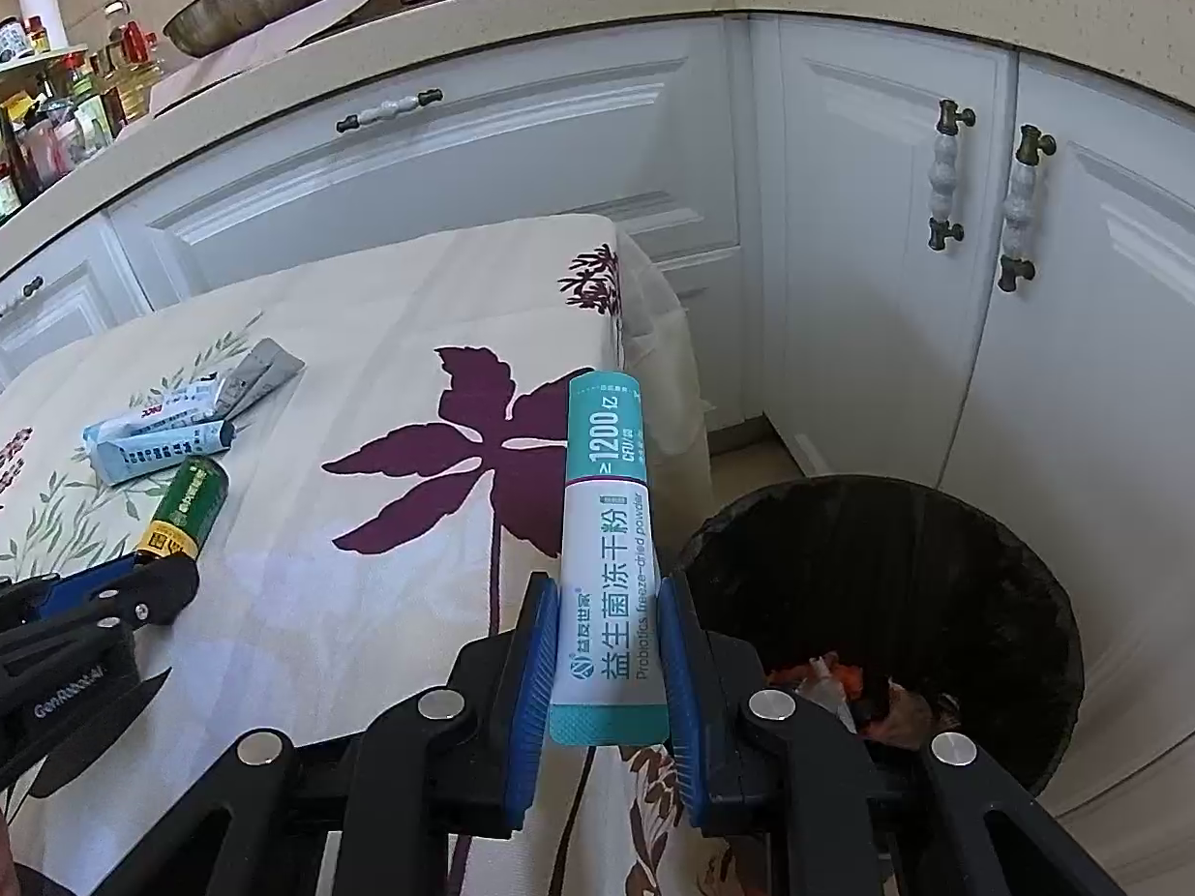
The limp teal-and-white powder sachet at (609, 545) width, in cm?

The width across the limp teal-and-white powder sachet at (609, 545) works out to 2.1 centimeters.

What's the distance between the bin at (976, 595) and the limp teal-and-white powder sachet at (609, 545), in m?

The distance from the bin at (976, 595) to the limp teal-and-white powder sachet at (609, 545) is 0.360 meters.

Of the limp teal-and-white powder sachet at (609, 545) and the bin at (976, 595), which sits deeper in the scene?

Of the limp teal-and-white powder sachet at (609, 545) and the bin at (976, 595), the more remote from the camera is the bin.

